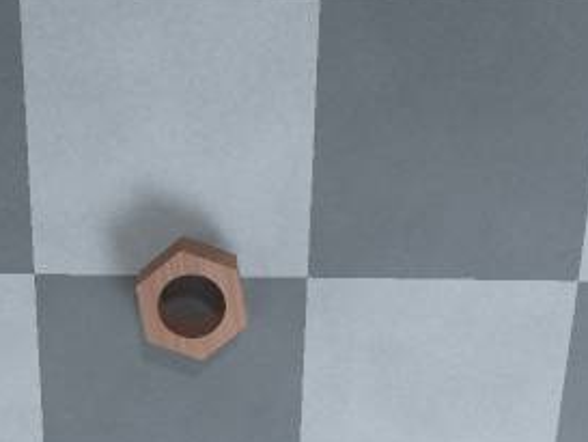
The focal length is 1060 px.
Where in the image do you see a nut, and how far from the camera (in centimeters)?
(182, 328), 17.0 centimeters

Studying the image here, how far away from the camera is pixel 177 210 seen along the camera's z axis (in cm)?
17.0

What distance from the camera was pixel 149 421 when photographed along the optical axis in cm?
17.9

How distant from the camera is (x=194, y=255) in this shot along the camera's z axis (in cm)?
16.3

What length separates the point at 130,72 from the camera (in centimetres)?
16.4

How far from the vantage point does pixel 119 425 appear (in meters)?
0.18
